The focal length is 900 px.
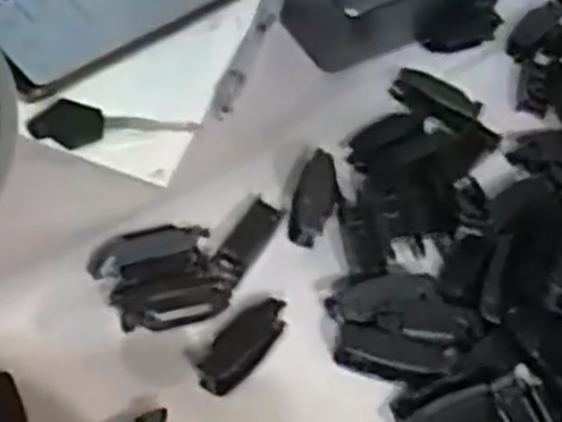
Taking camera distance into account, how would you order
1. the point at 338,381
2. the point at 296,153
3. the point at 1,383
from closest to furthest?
the point at 1,383, the point at 338,381, the point at 296,153

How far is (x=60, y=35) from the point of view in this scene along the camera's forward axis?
0.456m

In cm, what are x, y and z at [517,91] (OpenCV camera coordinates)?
(13.0, -6.6, 50.2)

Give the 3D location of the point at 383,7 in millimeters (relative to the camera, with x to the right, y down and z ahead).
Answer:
(54, -108, 477)

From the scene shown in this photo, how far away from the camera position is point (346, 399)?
396mm

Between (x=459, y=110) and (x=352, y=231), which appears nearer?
(x=352, y=231)

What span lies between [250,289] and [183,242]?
0.038 metres

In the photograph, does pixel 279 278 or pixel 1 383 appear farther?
pixel 279 278

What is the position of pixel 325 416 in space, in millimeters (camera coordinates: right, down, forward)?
(19, 88, 389)

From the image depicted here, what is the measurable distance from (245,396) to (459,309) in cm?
10.2

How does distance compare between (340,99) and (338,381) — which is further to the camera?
(340,99)

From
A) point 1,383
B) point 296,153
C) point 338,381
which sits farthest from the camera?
point 296,153

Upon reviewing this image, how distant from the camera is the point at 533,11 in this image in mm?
536

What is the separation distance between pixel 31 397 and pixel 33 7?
21.0 cm

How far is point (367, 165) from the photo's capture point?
455 millimetres

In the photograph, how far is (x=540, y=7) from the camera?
0.537 meters

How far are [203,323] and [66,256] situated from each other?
68 millimetres

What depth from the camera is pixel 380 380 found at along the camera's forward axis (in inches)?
15.80

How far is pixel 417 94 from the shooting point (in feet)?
1.594

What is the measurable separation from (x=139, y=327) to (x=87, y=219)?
0.189 ft

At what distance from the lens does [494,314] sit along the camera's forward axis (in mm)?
413

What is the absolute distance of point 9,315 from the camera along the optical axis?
14.88 inches

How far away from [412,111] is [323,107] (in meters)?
0.048
